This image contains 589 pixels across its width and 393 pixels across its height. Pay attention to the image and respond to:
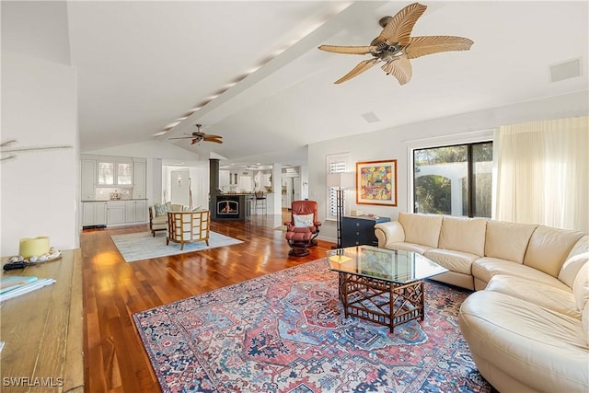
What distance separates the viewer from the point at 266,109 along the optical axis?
516cm

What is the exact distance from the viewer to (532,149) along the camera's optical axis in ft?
10.6

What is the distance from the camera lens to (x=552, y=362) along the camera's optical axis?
128 cm

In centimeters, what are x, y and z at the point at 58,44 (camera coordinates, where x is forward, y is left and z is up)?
(192, 179, 115)

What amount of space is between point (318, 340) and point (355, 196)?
3779mm

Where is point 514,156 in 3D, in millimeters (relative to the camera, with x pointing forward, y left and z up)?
(3383, -2940, 528)

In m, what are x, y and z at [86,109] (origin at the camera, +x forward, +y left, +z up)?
(3.71, 3.04, 1.28)

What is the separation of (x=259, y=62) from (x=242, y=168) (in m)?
10.5

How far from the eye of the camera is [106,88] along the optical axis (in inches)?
120

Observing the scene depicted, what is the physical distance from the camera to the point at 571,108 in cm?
304

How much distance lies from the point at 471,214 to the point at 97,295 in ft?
17.5

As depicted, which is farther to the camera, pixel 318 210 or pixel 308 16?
pixel 318 210

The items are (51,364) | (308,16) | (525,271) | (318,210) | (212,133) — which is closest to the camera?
(51,364)

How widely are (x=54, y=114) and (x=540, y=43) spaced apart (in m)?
4.48

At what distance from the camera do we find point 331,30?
231 cm

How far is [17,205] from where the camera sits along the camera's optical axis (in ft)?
6.45

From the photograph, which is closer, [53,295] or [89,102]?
[53,295]

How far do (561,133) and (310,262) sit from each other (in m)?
3.70

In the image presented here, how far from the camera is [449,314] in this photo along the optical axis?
8.36ft

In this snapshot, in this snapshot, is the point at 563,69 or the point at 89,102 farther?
the point at 89,102

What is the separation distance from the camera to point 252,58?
9.17 feet

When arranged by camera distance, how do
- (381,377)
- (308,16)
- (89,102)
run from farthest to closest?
(89,102)
(308,16)
(381,377)

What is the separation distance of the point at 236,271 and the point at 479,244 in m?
3.42
